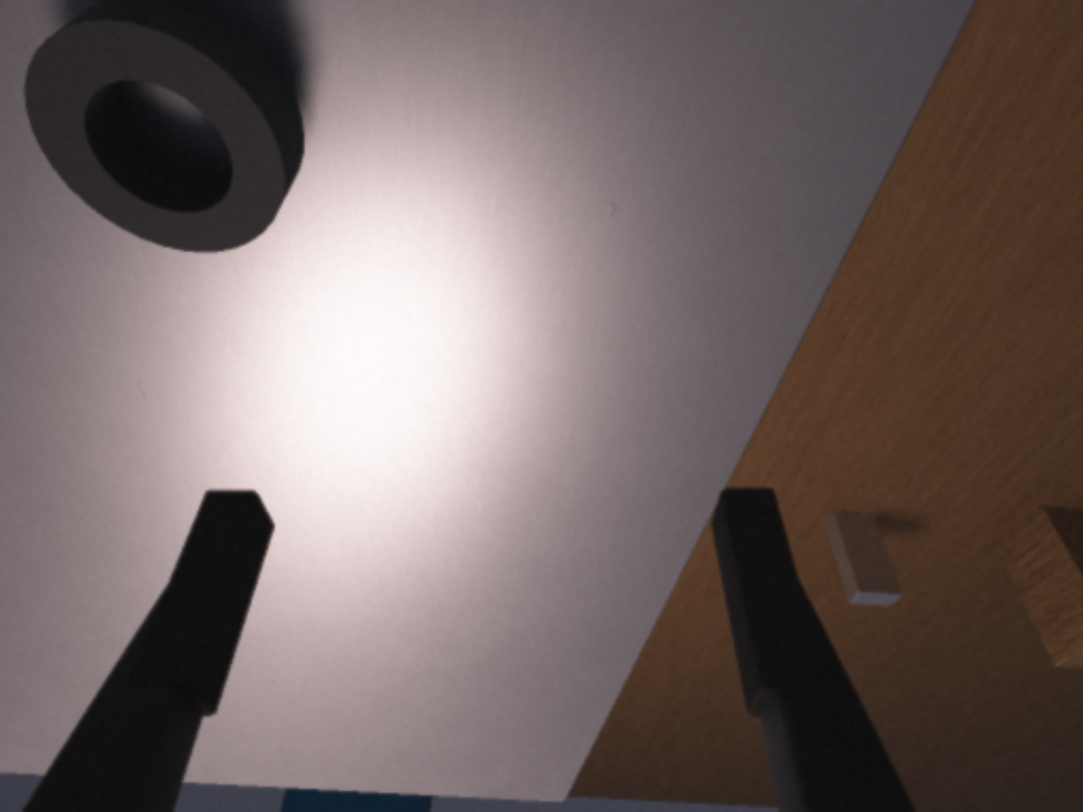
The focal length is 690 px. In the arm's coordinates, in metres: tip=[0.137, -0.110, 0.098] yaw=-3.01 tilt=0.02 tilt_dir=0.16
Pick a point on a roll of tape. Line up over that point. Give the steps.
Roll of tape: at (123, 157)
Spot straight below the gripper: (517, 191)
Error right in the picture ≈ -0.096 m
Error up in the picture ≈ 0.016 m
Picture right, in the arm's axes = (cos(yaw), sin(yaw)) = (cos(-3.01), sin(-3.01)) = (-0.991, -0.131)
Picture up, in the arm's axes = (-sin(yaw), cos(yaw)) = (0.131, -0.991)
Move = error right × picture right + error up × picture up = -0.096 × (-0.991, -0.131) + 0.016 × (0.131, -0.991) = (0.097, -0.003) m
Target = tip + move = (0.137, -0.110) + (0.097, -0.003) = (0.234, -0.113) m
Distance to move = √(0.097² + (-0.003)²) = 0.097 m
Already lined up (within 0.02 m)? 0.097 ≥ 0.02, so no
